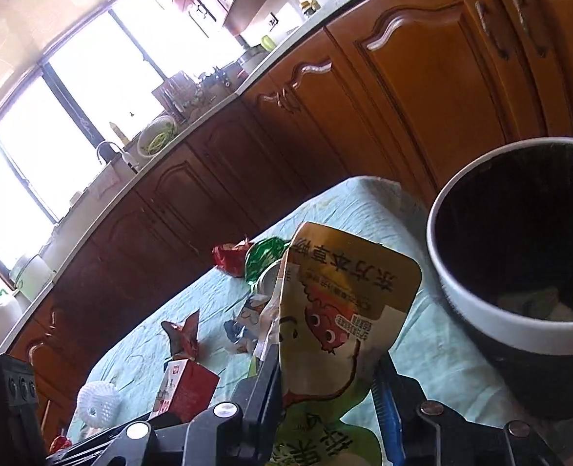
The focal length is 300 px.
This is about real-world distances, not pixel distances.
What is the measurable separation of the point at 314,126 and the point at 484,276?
38.76 inches

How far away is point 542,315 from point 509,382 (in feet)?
0.475

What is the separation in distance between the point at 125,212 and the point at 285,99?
3.088ft

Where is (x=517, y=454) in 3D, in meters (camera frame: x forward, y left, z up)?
(0.043, -0.057, -0.054)

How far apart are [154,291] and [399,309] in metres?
1.617

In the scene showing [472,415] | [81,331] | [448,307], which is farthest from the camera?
[81,331]

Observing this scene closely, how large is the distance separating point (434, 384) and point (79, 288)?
1.714m

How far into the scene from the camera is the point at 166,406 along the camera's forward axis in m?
0.190

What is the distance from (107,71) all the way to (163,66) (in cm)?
44.8

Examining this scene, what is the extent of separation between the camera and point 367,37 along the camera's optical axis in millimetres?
570

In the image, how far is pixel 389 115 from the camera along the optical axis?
731 mm

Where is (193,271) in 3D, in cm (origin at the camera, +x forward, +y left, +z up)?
(156.1, 50.7, -19.6)

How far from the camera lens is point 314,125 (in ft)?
3.618

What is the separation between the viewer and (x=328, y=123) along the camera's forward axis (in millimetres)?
1019

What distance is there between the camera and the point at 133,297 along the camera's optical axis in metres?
1.458

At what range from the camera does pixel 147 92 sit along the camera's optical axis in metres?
1.833

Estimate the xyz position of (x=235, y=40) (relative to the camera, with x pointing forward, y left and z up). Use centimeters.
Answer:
(194.5, 43.2, 147.9)

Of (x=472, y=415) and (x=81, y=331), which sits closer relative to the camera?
(x=472, y=415)

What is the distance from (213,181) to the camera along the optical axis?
1509mm

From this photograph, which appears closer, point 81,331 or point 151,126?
point 81,331

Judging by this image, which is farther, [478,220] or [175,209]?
[175,209]

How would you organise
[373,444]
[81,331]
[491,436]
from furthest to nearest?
[81,331], [373,444], [491,436]

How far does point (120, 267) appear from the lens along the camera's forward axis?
4.637 feet
